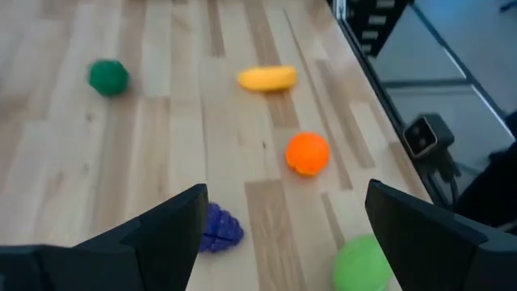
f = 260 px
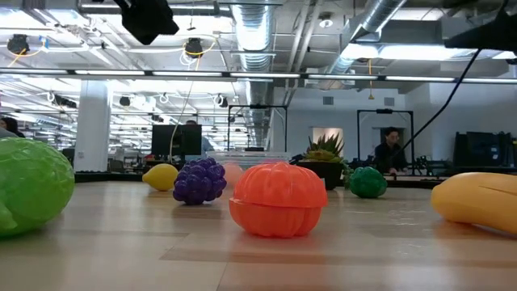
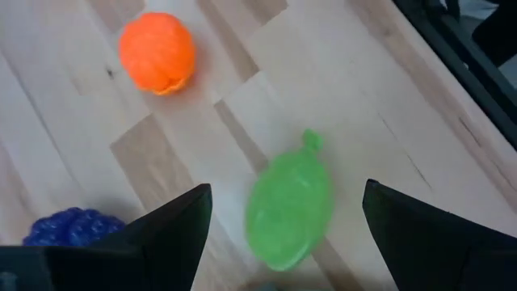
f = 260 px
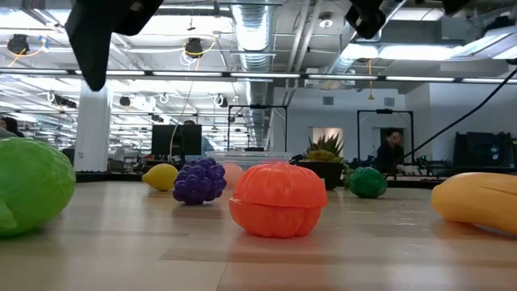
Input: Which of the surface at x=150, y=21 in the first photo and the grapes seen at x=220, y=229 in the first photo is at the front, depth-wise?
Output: grapes seen at x=220, y=229 in the first photo
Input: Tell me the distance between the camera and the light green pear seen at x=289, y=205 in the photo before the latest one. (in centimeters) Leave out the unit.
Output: 14.0
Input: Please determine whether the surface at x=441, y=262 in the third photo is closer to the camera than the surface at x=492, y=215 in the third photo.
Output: Yep
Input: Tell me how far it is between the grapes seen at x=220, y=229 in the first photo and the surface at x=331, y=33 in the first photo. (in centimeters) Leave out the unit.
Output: 42.6
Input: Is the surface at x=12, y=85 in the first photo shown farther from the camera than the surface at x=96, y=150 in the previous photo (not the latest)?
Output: Yep
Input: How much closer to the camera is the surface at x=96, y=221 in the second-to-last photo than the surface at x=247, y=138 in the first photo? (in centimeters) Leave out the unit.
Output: 17.2
